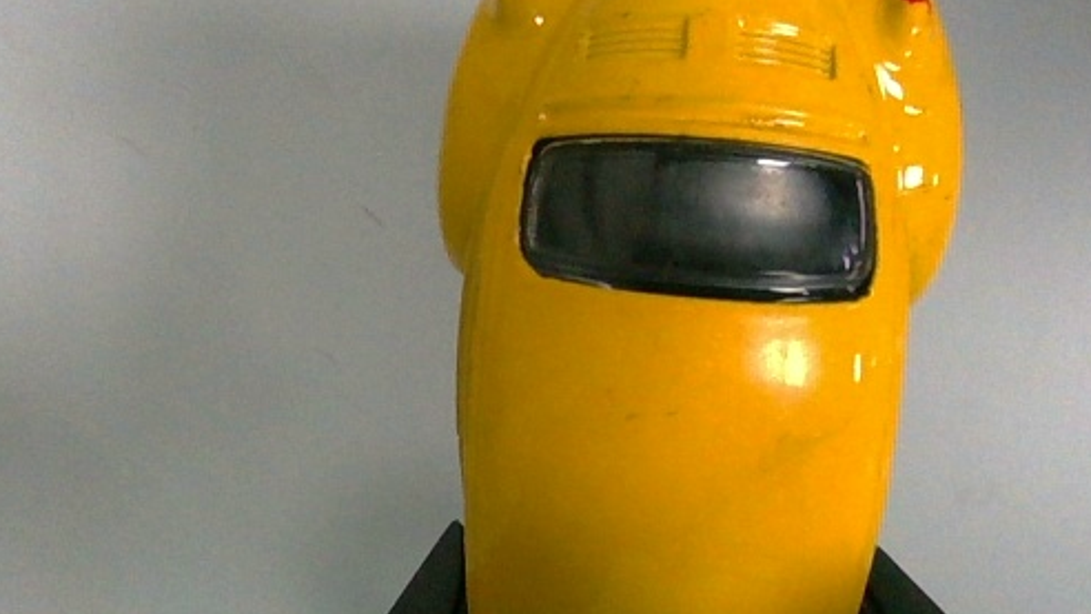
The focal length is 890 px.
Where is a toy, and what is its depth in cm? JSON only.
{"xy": [699, 156], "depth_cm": 6.9}
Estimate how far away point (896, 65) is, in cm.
7.7
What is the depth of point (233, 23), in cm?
18.6
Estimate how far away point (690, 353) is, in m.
0.069
